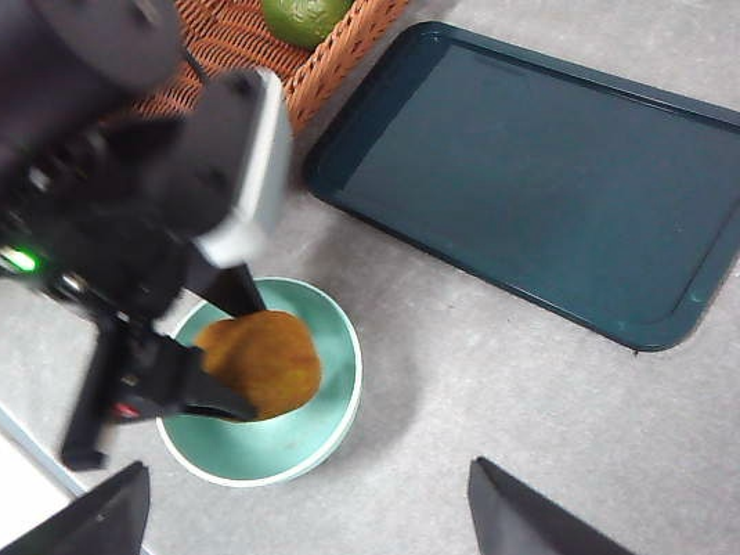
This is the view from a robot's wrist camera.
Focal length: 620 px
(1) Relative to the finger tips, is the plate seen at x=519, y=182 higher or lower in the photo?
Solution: Higher
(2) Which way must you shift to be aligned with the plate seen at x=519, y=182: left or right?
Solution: Right
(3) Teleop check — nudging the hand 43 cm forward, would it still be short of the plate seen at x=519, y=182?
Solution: No
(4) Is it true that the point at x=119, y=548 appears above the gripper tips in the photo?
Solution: No
